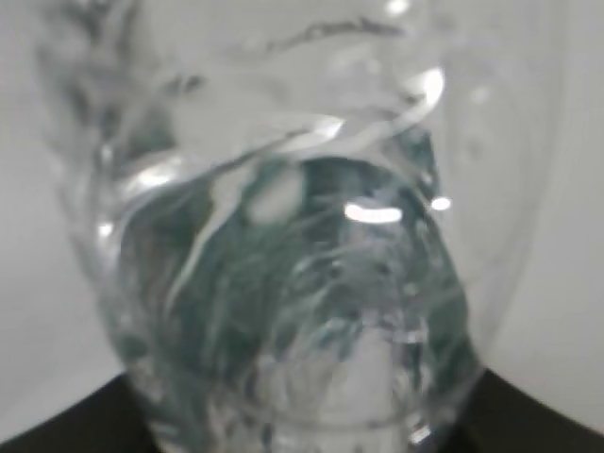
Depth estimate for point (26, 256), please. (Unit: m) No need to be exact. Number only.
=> 0.21
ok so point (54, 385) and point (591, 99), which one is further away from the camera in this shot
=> point (591, 99)
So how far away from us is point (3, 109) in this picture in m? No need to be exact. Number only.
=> 0.21
